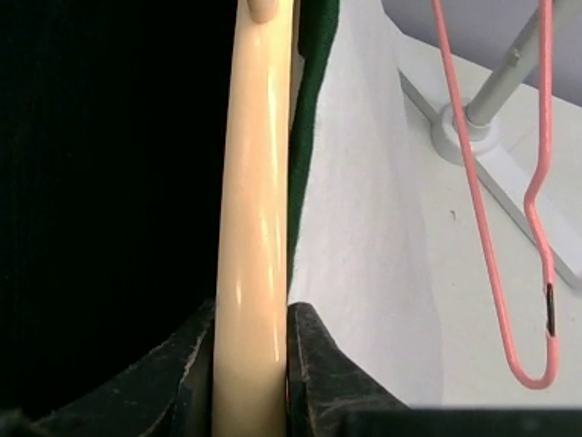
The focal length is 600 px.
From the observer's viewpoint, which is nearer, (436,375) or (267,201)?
(267,201)

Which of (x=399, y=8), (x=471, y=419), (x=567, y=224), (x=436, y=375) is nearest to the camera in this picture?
(x=471, y=419)

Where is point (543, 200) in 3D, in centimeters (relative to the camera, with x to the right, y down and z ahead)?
(23.2, -1.6, 55.3)

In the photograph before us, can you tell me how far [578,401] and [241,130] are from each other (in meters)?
0.496

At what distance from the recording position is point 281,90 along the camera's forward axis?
0.400ft

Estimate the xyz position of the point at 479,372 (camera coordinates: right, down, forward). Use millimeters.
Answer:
(160, 131, 505)

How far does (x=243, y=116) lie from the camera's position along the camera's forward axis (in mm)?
118

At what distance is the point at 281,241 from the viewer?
0.371 ft

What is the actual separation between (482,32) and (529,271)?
0.797 ft

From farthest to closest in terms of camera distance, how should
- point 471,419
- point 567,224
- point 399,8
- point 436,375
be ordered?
point 399,8 > point 567,224 > point 436,375 > point 471,419

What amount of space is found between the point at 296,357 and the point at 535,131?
56.2 cm

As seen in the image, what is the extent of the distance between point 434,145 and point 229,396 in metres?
0.508

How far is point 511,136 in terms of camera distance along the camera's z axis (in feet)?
1.952

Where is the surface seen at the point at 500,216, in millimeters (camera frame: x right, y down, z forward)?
(195, -1, 561)

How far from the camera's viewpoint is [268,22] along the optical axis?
12.4 centimetres

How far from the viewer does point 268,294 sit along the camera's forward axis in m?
0.109

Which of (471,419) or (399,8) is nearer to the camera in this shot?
(471,419)

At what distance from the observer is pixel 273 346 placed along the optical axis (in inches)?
4.18

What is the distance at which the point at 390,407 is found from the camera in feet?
0.264

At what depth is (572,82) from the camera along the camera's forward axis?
0.613m

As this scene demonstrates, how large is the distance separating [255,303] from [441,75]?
53.7cm

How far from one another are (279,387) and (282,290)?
0.084ft

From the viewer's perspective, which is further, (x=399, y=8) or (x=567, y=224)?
(x=399, y=8)
